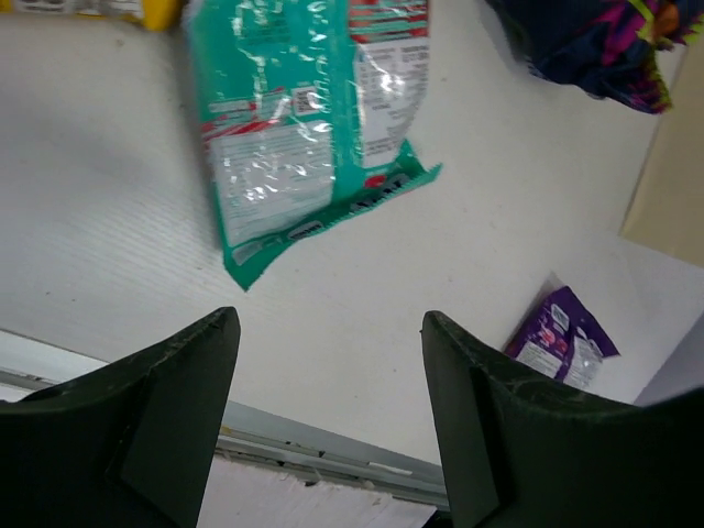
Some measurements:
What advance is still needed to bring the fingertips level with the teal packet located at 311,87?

10.9 cm.

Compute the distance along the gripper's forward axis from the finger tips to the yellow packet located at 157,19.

10.1 cm.

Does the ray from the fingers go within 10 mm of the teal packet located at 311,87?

No.

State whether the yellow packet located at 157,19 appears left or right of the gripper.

Left.

